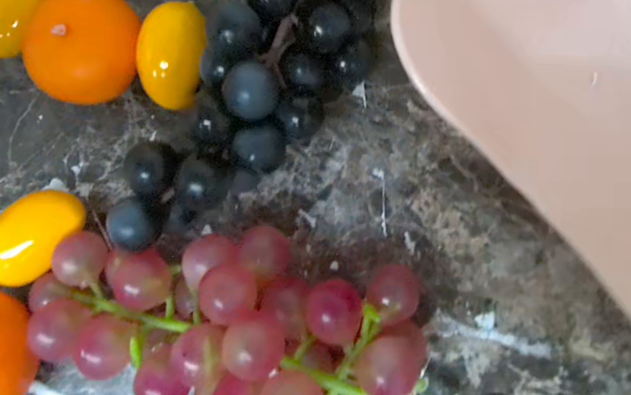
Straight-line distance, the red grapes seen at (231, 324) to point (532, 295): 10 centimetres.
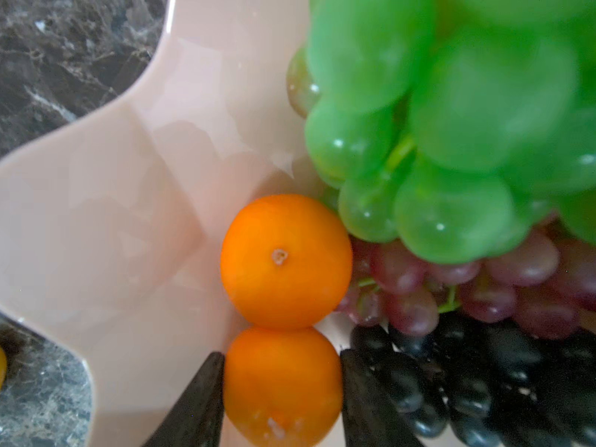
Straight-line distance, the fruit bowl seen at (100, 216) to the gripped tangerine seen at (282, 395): 7 centimetres.
